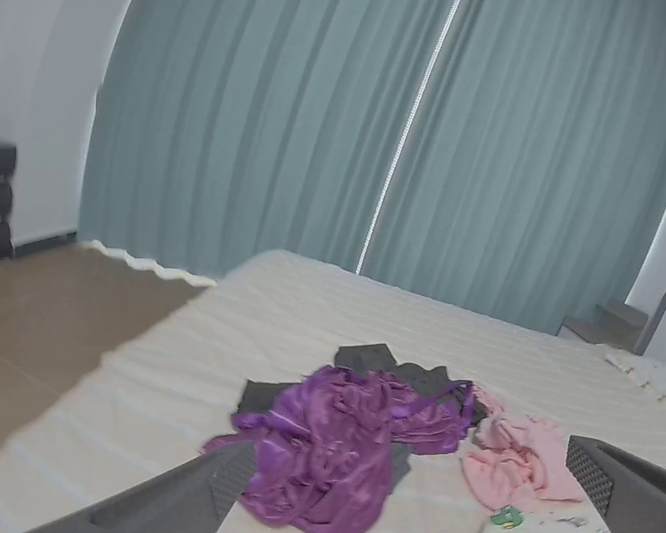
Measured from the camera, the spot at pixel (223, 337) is 2.2 feet away.
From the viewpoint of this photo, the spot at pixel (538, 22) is 4.1 feet away.
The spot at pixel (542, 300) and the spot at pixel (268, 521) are 5.9 feet apart.
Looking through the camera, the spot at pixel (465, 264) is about 5.3 feet away.
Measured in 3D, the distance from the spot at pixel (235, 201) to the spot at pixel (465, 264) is 3.9 feet.
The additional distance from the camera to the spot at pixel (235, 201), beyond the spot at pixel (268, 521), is 4.5 feet.
